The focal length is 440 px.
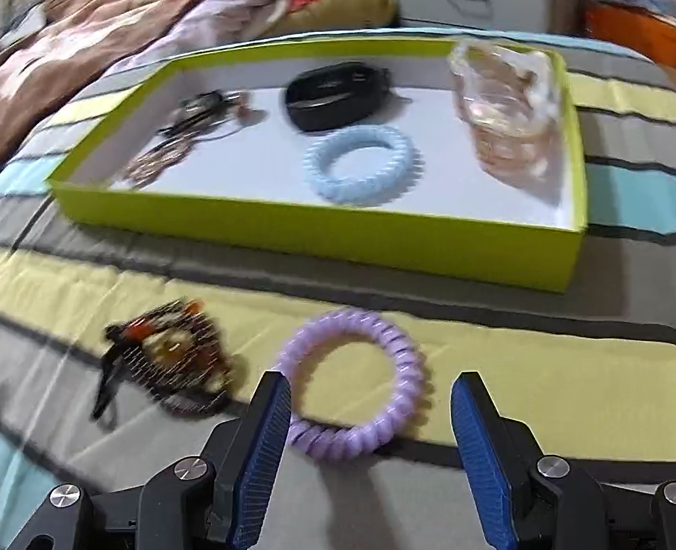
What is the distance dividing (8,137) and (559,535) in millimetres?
768

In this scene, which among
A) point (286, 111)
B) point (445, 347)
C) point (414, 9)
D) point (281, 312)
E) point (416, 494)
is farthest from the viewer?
point (414, 9)

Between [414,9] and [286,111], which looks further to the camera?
[414,9]

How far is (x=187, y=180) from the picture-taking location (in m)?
0.234

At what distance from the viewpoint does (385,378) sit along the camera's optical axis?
0.143 metres

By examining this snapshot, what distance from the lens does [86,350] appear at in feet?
0.574

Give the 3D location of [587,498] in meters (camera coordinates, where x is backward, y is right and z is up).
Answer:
(-0.062, 0.045, -0.041)

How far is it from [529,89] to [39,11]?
2756 mm

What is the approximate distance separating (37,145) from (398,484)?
43.7 cm

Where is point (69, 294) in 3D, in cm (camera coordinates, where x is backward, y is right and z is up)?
(-20.0, -14.2, -1.0)

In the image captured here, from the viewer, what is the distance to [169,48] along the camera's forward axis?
23.70 inches

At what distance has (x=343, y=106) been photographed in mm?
228

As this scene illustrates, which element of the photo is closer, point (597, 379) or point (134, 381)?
point (597, 379)

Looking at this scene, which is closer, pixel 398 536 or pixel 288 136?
pixel 398 536

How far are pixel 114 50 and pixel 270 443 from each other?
34.72 inches

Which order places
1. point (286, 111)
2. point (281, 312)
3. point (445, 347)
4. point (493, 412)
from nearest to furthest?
point (493, 412), point (445, 347), point (281, 312), point (286, 111)

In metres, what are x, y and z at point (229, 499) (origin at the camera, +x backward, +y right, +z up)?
(-0.071, -0.021, -0.041)

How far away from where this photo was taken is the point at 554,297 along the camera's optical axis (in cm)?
14.9

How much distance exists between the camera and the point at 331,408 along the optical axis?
5.51 inches

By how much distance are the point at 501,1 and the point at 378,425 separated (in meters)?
0.953

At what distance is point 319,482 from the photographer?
0.126 meters

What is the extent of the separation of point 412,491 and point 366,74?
0.231 metres

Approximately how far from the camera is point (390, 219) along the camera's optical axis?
146mm
